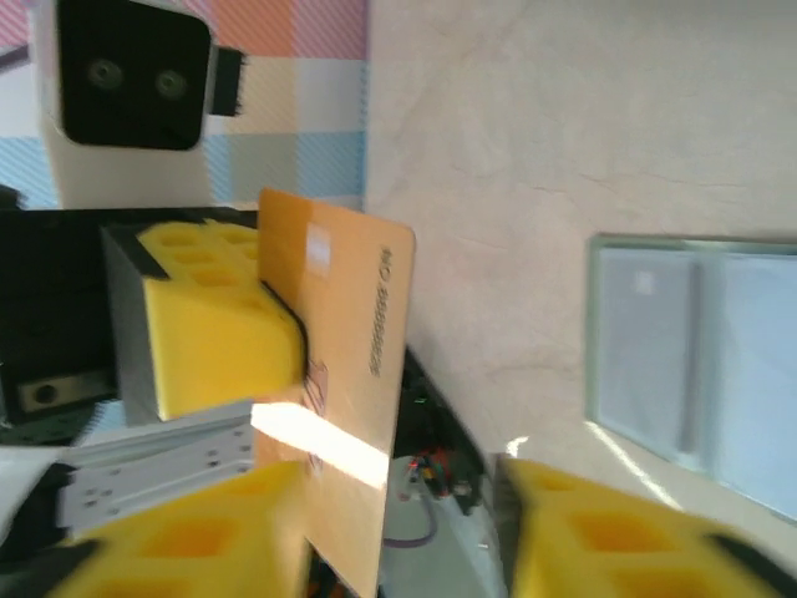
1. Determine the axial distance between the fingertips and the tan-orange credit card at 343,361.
about 1.9 cm
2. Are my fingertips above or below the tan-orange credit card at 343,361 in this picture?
below
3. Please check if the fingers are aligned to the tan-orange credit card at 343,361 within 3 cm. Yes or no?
yes
